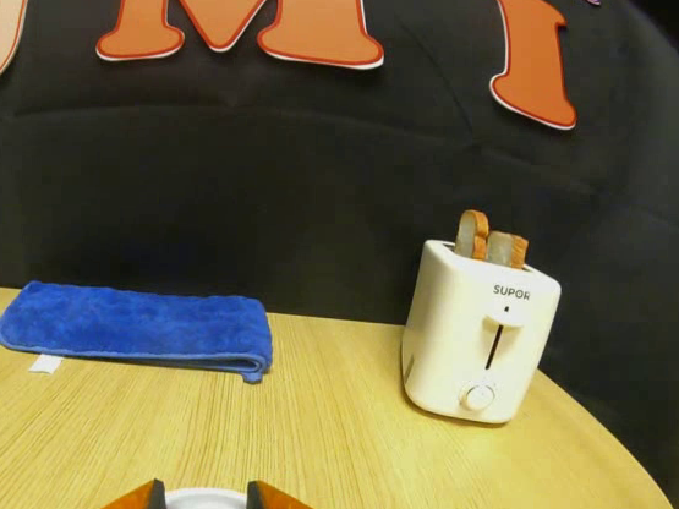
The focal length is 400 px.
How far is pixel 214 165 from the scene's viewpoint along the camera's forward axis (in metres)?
0.465

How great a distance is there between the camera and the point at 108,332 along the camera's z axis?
36.2 centimetres

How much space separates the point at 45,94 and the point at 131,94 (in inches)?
5.25

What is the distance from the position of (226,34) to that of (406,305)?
0.481 meters

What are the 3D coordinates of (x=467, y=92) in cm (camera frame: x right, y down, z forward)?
(19.5, -25.0, 47.2)

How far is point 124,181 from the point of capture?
45.0cm

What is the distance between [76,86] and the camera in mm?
396

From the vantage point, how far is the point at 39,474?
0.504 feet

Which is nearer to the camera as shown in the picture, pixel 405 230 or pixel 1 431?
pixel 1 431

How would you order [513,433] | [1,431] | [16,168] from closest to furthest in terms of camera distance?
[1,431] < [513,433] < [16,168]

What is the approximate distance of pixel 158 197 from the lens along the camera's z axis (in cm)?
46.5

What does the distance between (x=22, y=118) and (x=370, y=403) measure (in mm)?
610

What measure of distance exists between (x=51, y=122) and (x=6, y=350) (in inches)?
14.04

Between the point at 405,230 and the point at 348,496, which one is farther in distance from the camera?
the point at 405,230

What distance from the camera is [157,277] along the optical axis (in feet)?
1.637

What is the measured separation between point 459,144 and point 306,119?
20.4cm

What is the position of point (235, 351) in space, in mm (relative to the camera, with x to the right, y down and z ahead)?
(-104, 112, 376)

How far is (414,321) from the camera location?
45.0 centimetres

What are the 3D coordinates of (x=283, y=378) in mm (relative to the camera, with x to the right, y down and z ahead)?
(-53, 141, 373)

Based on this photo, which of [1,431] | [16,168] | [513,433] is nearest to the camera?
[1,431]

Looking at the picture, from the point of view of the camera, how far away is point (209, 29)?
0.404 meters

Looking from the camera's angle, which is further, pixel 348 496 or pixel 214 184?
pixel 214 184

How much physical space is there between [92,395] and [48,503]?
14.0 cm
